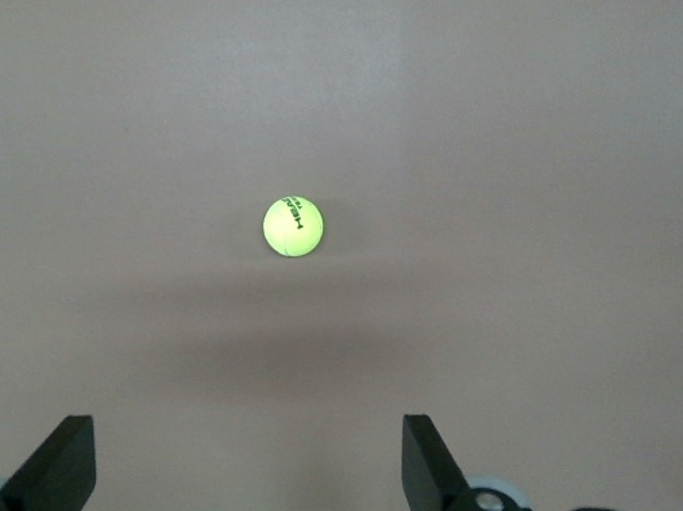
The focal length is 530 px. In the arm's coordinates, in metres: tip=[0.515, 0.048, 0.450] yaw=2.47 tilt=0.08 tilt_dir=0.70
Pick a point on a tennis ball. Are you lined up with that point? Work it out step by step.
Tennis ball: pixel (293, 219)
Spot straight below the gripper: (280, 222)
Gap right in the picture ≈ 0.015 m
Gap up in the picture ≈ 0.004 m
Picture right, in the arm's axes = (cos(yaw), sin(yaw)) = (cos(2.47), sin(2.47)) = (-0.783, 0.622)
Picture up, in the arm's axes = (-sin(yaw), cos(yaw)) = (-0.622, -0.783)
Move = gap right * picture right + gap up * picture up = 0.015 * (-0.783, 0.622) + 0.004 * (-0.622, -0.783) = (-0.014, 0.006) m
New position = tip + move = (0.515, 0.048) + (-0.014, 0.006) = (0.501, 0.054) m
Distance to move = sqrt((-0.014)^2 + 0.006^2) = 0.015 m
Lined up (within 0.02 m)? 0.015 < 0.02, so yes
